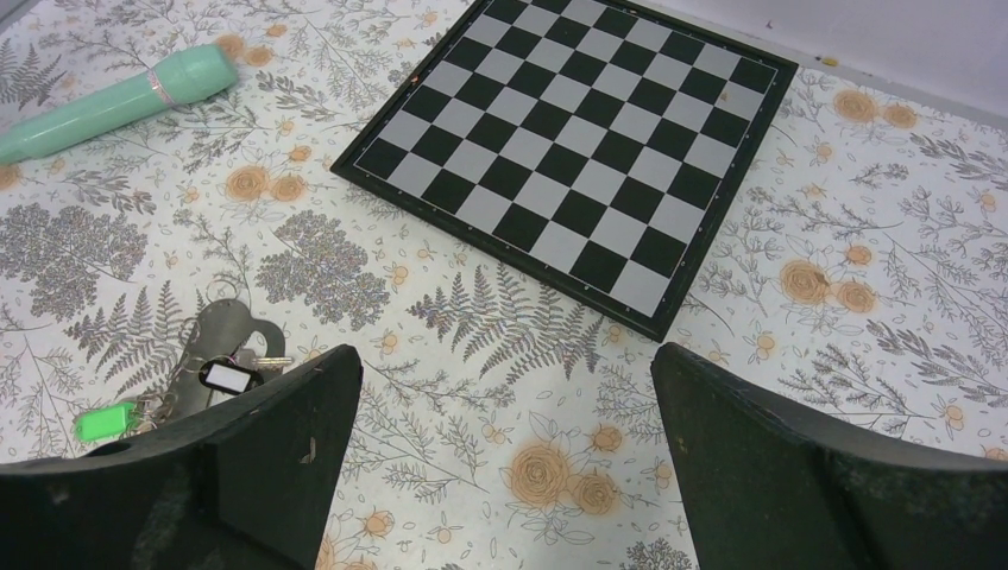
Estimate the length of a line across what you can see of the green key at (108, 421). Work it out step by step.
True size ≈ 4.4 cm
Edges: (76, 432), (133, 414)
Apparent size = √((133 − 76)² + (432 − 414)²) = 60 px
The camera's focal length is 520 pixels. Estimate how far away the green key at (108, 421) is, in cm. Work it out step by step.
Depth = focal length × true size / apparent size = 520 × 4.4 / 60 = 38.1 cm
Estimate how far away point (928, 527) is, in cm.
5.2
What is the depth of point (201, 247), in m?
0.45
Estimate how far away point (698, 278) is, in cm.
42.1
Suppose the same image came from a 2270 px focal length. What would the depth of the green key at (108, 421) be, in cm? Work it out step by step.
Depth = focal length × true size / apparent size = 2270 × 4.4 / 60 = 166.5 cm
